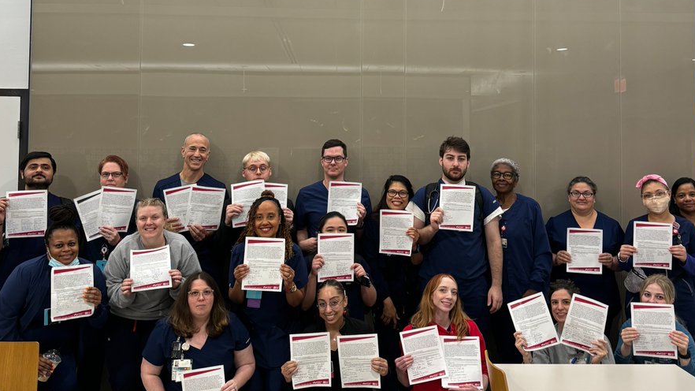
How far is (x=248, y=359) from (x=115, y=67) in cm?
270

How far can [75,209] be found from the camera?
392 cm

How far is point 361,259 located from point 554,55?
8.05ft

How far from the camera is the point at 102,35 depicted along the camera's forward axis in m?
4.42

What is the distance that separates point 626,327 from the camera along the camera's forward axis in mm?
3075

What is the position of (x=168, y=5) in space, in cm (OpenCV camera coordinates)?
(-142, -150, 446)

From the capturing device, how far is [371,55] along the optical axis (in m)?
4.53

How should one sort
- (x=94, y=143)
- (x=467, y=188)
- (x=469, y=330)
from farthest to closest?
(x=94, y=143) → (x=467, y=188) → (x=469, y=330)

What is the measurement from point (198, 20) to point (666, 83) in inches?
153

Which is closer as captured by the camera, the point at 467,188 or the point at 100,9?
the point at 467,188

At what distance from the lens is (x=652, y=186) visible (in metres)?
3.83

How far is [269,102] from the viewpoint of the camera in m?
4.46

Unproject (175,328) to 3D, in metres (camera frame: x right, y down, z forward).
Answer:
(-0.89, 0.69, 2.87)

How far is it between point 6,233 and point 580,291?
12.8 feet

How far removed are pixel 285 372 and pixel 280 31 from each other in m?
2.77

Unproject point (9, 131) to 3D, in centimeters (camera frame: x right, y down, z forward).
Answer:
(-263, -50, 438)

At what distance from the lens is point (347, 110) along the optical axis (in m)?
4.50

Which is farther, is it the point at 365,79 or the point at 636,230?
the point at 365,79

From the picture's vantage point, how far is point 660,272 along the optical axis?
377 centimetres

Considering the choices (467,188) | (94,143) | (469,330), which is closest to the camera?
(469,330)

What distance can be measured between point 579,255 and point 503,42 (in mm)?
1865

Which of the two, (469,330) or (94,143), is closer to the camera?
(469,330)

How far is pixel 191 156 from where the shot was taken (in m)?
4.02
